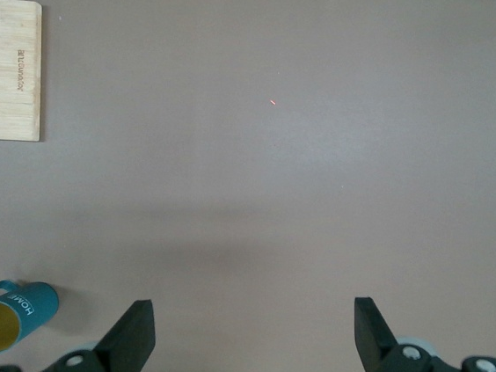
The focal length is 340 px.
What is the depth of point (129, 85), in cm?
60.0
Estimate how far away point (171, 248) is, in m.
0.615
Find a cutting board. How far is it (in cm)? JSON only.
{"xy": [16, 69], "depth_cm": 57.9}
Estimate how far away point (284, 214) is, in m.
0.615
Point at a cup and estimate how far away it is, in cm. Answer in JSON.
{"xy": [16, 314], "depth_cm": 52.0}
